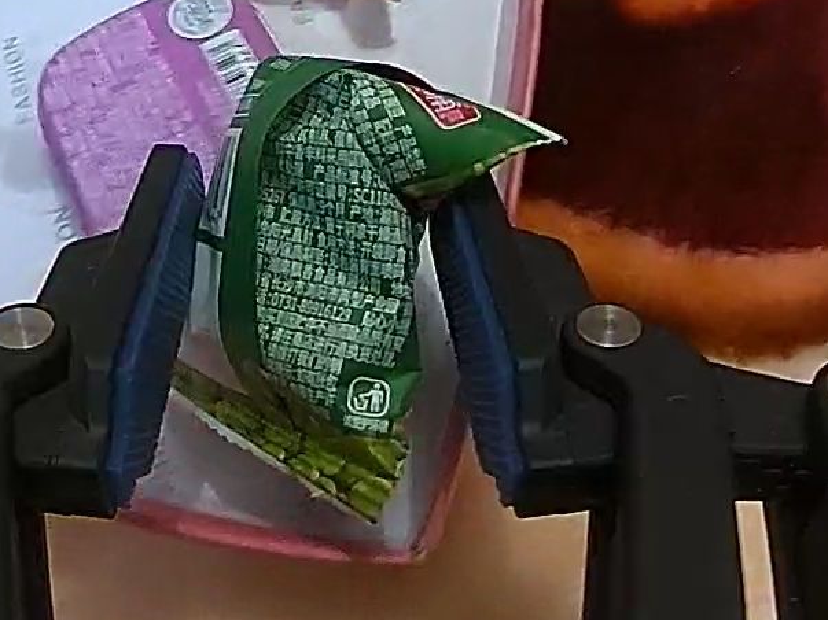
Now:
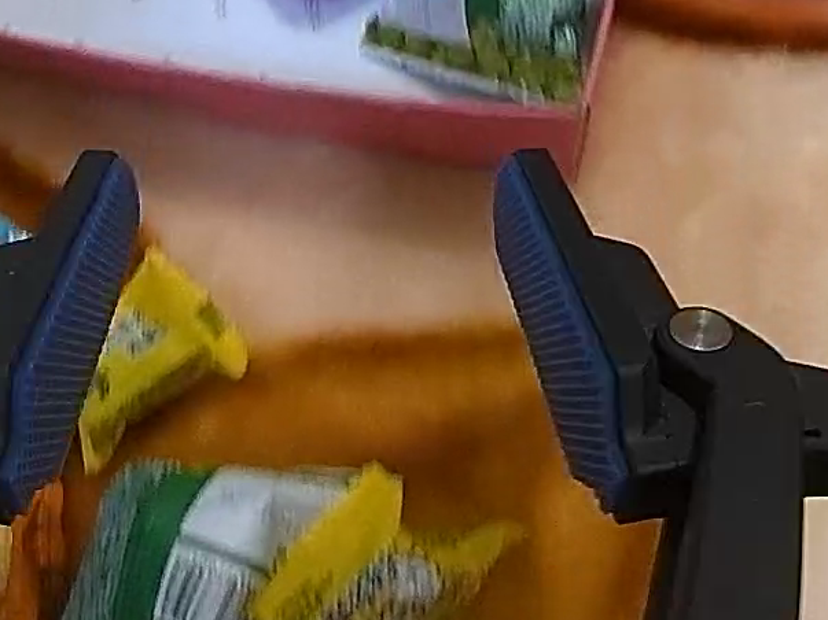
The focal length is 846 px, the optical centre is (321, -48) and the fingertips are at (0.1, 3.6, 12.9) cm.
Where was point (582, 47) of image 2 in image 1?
[405, 406]
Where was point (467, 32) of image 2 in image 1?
[235, 373]
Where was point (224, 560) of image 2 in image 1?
out of view
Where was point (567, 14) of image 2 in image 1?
[375, 356]
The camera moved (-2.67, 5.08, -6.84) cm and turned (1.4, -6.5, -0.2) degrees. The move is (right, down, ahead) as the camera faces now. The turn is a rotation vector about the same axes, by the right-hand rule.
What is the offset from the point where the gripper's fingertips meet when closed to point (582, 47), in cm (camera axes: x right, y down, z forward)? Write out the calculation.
In image 1: (405, 406)
Lens distortion: too large to triangulate
Depth by eye ~ 17.5 cm
Right of the camera ~ 5.6 cm
Down from the camera ~ 2.0 cm
Offset = (right, down, depth) - fingertips = (5.6, 2.0, 17.5) - (0.1, 3.6, 12.9) = (5.5, -1.6, 4.6) cm
Would closing now pinch that exact spot? no
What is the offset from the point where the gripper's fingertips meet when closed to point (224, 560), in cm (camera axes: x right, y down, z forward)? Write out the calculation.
In image 1: out of view, so can't triangulate
Depth by eye ~ 11.2 cm
Right of the camera ~ -1.6 cm
Down from the camera ~ 10.0 cm
Offset = (right, down, depth) - fingertips = (-1.6, 10.0, 11.2) - (0.1, 3.6, 12.9) = (-1.7, 6.4, -1.7) cm
Would closing now pinch that exact spot? no
